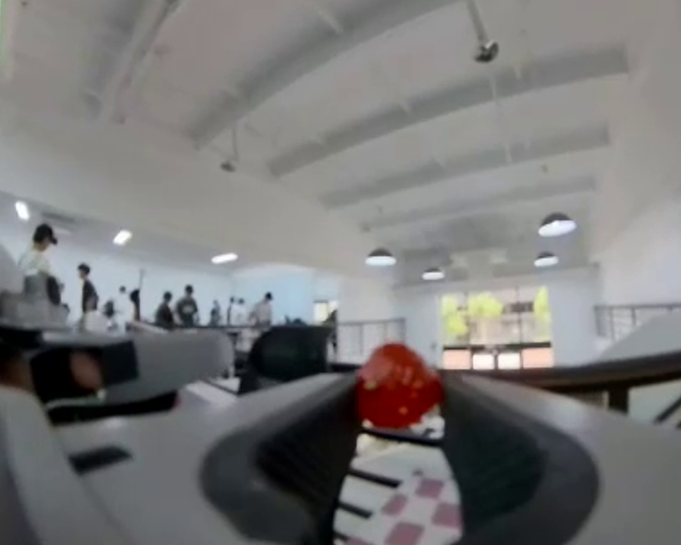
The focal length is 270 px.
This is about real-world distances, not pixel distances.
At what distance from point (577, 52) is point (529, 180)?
2.946 meters

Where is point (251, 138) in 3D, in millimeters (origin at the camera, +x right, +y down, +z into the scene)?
(-1545, -2177, 4198)

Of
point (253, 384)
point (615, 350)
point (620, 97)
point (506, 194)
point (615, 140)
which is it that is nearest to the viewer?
point (253, 384)

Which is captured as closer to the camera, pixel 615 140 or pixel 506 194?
pixel 615 140

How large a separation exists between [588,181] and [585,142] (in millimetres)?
1447

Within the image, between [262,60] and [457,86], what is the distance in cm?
243.6

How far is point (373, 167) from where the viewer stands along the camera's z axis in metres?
4.907

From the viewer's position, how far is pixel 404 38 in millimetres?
2197

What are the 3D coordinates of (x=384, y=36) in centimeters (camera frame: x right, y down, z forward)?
(31.4, -218.4, 195.4)

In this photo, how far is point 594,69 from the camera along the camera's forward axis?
177.5 cm

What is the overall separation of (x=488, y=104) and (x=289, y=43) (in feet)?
8.717

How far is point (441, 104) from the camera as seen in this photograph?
10.045 ft

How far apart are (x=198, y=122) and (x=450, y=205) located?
17.298ft

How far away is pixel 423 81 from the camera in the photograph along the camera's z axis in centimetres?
279.2

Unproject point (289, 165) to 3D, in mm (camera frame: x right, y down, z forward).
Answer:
(-996, -1959, 4842)

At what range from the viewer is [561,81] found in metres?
2.064

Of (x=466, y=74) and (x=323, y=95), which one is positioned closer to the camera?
(x=466, y=74)

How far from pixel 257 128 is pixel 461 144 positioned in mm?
3353

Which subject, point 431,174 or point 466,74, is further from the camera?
point 431,174

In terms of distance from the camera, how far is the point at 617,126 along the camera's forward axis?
7.868 ft

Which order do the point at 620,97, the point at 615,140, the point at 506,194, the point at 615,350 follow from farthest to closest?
the point at 506,194 > the point at 615,140 > the point at 620,97 > the point at 615,350

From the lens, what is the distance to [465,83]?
8.835ft

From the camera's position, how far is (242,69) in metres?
2.669
